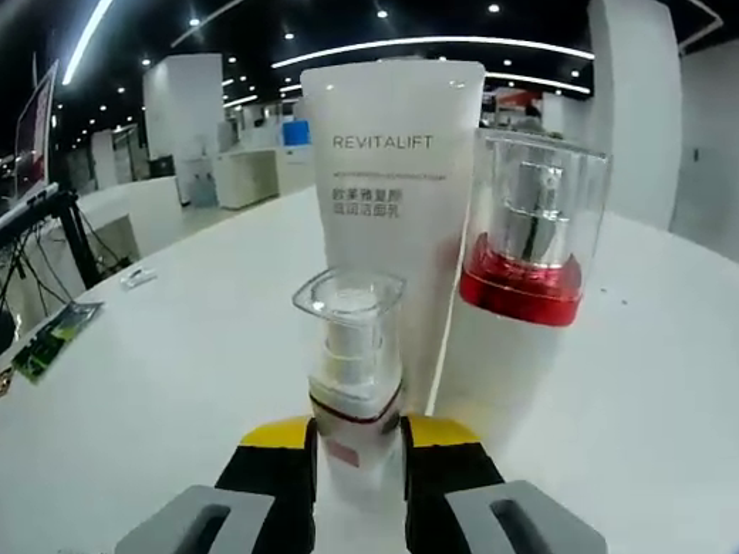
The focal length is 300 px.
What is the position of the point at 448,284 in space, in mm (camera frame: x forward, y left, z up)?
(101, -27, -3)

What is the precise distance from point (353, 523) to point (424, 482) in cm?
8.7

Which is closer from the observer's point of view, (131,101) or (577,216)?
(577,216)

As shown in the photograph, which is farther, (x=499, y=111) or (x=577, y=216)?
(x=499, y=111)

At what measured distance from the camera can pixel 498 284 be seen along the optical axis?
0.078 m

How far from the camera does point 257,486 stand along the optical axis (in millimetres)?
59

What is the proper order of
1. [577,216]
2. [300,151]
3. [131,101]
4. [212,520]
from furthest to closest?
[131,101], [300,151], [577,216], [212,520]

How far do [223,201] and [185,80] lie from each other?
2.166m

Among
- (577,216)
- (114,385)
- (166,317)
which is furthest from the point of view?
(166,317)

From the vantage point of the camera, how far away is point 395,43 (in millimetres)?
3863

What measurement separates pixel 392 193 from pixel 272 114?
18.593ft

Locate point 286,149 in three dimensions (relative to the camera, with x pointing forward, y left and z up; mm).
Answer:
(2603, 777, 1214)

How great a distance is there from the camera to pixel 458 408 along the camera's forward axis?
0.099 metres

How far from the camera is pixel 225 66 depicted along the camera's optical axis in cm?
391.2

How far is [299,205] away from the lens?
0.636 metres

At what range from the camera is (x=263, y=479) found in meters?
0.063

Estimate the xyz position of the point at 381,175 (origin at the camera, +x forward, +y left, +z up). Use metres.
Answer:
(0.089, -0.004, 0.031)

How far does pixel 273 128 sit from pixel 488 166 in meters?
3.465

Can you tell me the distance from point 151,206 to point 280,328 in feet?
6.052

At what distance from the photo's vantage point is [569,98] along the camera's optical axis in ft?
12.870

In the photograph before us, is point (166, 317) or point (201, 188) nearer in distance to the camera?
point (166, 317)

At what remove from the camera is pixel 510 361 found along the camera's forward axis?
3.16 inches

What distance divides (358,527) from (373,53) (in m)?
5.867
